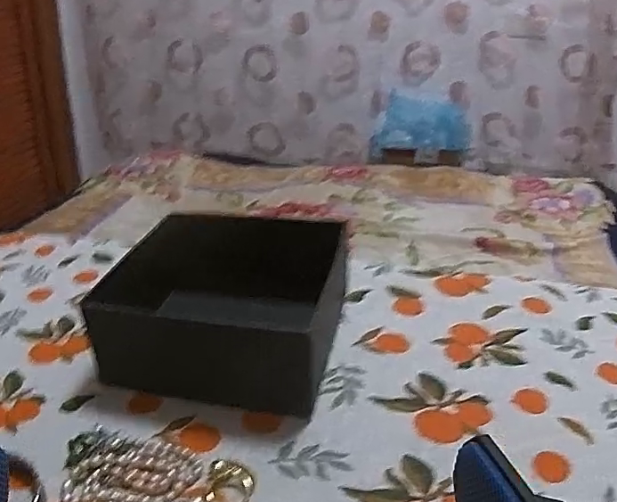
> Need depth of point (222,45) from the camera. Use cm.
Around 211.8 cm
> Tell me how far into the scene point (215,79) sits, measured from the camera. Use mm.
Around 2185 mm
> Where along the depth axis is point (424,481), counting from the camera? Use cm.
Around 23.8 cm
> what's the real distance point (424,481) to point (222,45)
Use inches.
Around 84.3 in
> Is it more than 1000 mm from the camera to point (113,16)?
Yes
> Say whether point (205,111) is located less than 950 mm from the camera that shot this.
No
